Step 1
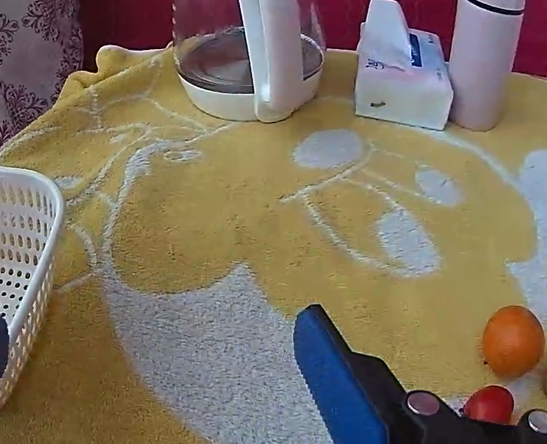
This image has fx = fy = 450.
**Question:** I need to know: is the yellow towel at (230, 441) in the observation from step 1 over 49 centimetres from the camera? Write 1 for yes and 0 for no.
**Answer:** 0

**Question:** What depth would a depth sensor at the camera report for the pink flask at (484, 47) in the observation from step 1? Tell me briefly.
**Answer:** About 35.2 centimetres.

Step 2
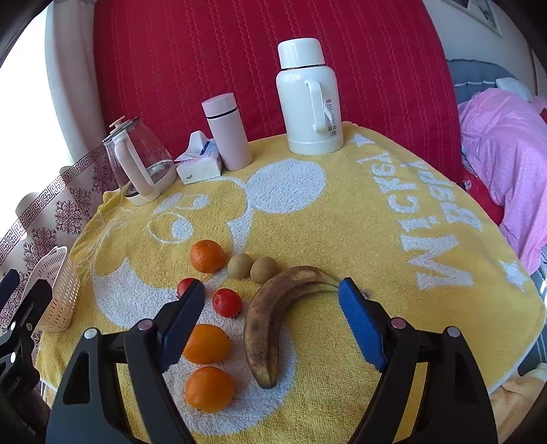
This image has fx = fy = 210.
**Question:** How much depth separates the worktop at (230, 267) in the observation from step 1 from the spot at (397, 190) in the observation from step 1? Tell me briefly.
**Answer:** By about 4.5 centimetres.

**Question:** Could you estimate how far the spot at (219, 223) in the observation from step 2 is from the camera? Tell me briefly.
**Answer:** Approximately 29.9 centimetres.

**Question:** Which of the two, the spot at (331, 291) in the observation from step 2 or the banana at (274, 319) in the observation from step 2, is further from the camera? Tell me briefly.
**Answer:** That's the spot at (331, 291) in the observation from step 2.

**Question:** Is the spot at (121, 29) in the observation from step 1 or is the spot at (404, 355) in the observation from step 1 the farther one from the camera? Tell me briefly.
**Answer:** The spot at (121, 29) in the observation from step 1 is farther.

